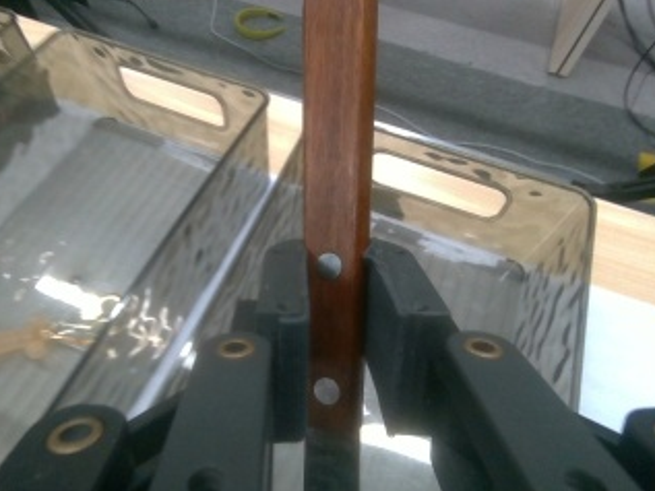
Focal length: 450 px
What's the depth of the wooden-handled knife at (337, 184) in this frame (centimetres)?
8.6 centimetres.
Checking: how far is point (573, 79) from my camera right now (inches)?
Roughly 62.3 inches from the viewpoint.
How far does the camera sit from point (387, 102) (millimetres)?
Its depth is about 1461 millimetres.
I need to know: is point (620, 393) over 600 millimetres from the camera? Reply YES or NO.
NO
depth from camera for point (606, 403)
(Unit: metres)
It's 0.264 metres away.
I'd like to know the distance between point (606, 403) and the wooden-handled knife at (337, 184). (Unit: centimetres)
Best guess: 25.7 centimetres.
